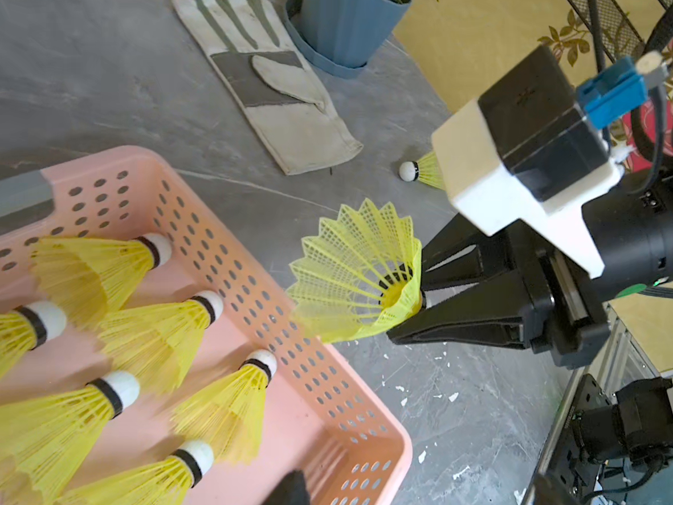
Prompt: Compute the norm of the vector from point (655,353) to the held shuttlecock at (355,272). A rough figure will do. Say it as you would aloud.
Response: seventy-eight centimetres

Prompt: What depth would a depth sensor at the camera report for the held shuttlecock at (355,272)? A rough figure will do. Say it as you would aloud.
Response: nineteen centimetres

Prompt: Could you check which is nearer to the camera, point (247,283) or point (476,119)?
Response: point (476,119)

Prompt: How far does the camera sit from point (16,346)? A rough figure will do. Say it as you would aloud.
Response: twenty-seven centimetres

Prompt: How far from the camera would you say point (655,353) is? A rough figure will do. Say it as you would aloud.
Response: sixty-four centimetres

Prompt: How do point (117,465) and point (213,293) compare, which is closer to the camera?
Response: point (117,465)

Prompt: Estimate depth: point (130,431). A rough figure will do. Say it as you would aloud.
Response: thirty centimetres

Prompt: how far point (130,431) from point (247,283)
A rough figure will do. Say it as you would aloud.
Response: twelve centimetres

